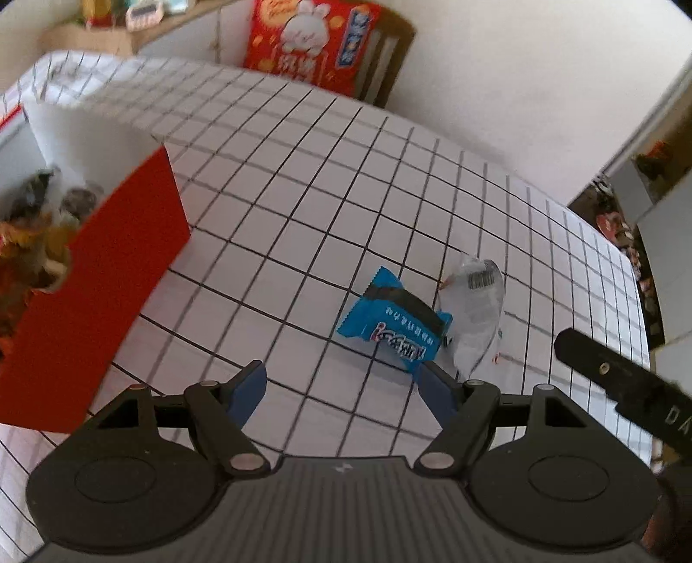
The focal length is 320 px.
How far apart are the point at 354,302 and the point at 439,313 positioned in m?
0.070

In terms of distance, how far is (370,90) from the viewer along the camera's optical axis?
0.851 meters

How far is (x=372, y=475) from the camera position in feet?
0.184

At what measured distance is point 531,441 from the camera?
0.060 metres

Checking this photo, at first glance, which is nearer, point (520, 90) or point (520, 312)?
point (520, 312)

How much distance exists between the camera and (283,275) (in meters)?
0.264

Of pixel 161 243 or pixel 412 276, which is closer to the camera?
pixel 161 243

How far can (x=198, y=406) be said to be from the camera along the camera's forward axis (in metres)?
0.080

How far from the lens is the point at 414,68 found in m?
0.809

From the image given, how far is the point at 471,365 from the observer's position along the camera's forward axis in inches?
9.04

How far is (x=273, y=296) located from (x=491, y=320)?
0.177 m

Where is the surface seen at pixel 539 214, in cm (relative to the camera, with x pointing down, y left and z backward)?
(-10.3, -26.9, -37.9)

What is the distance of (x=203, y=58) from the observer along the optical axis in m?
0.581

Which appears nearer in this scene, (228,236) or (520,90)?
(228,236)

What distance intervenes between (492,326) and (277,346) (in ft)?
0.551

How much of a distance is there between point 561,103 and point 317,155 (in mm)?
911

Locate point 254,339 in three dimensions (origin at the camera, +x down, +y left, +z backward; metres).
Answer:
(0.038, 0.067, -0.236)

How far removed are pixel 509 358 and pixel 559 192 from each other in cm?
107.1

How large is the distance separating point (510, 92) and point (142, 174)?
102.6cm

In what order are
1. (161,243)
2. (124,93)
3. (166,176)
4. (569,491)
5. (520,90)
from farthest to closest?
1. (520,90)
2. (124,93)
3. (161,243)
4. (166,176)
5. (569,491)

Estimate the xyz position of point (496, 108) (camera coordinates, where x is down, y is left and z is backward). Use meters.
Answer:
(-0.574, -0.483, -0.830)

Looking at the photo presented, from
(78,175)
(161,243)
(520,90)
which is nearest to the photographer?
(161,243)

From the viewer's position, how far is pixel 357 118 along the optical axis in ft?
1.240
